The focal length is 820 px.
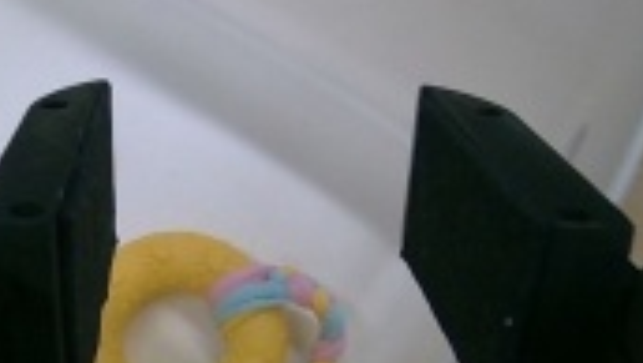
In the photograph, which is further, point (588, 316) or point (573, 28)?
point (573, 28)

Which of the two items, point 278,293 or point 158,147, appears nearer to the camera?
point 278,293

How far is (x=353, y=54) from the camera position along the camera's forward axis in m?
0.303

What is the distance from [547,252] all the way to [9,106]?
261 millimetres

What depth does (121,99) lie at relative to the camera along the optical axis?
0.994ft

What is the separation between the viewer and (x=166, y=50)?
312mm

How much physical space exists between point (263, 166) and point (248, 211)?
0.018 m

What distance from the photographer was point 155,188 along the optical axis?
29.0 cm

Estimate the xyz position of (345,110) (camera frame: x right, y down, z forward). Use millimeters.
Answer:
(8, -27, 308)

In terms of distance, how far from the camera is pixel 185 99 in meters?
0.305

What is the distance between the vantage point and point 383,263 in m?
0.289

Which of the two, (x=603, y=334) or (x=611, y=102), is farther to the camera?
(x=611, y=102)

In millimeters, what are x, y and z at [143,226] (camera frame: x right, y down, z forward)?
(-63, 16, 285)

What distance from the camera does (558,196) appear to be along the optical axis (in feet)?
0.266

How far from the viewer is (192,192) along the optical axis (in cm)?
29.1

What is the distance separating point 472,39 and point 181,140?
0.360 feet

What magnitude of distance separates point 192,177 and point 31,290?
223mm
